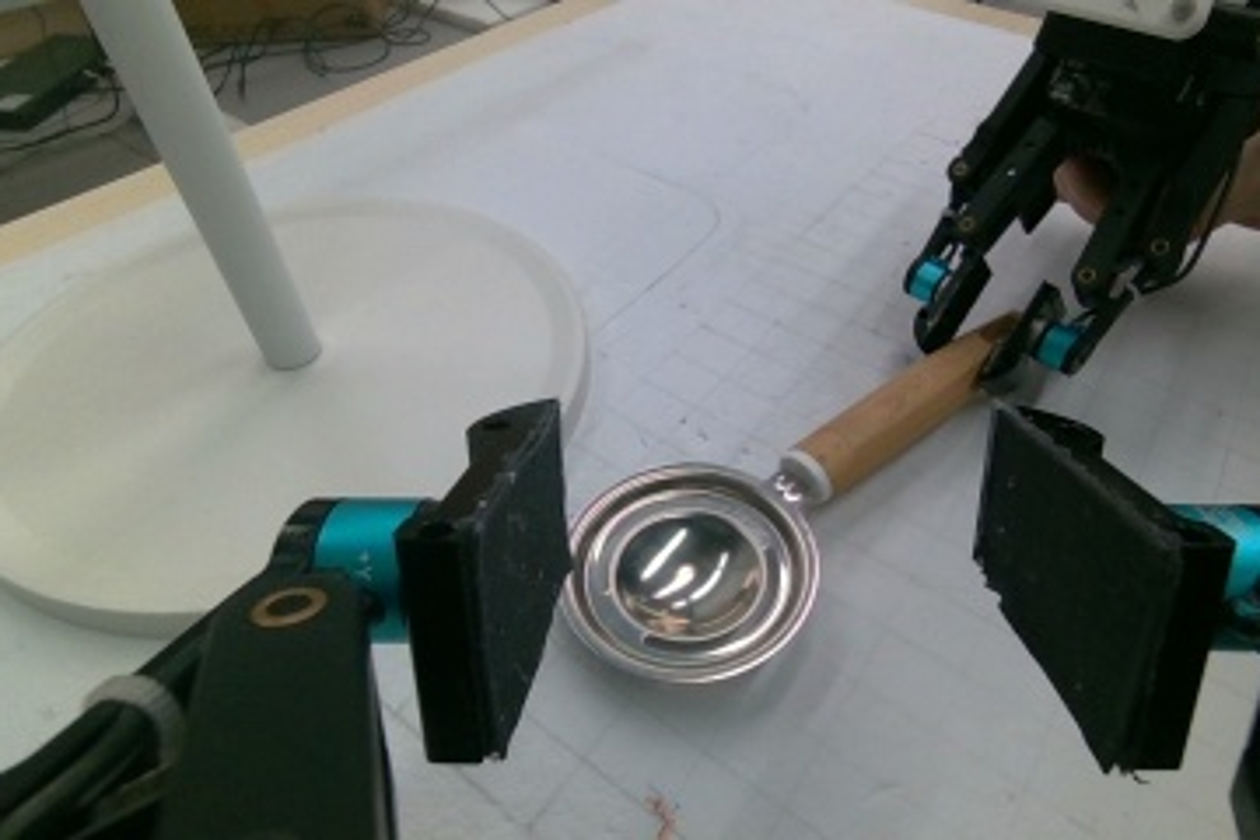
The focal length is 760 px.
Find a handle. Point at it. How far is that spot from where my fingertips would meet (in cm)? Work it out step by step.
Where the fingertips would meet: pixel (764, 469), depth ≈ 11.4 cm
Handle: pixel (904, 411), depth ≈ 25.5 cm
Forward = object depth - fingertip depth = 25.5 - 11.4 = 14.1 cm
Right of the fingertips ≈ 5.9 cm
Down from the fingertips ≈ -1.0 cm
Straight-line distance = sqrt(forward^2 + right^2 + down^2) = sqrt(14.1^2 + 5.9^2 + (-1.0)^2) = 15.3 cm
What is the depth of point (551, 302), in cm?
29.7
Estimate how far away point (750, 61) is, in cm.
49.0
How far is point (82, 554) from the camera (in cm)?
21.3
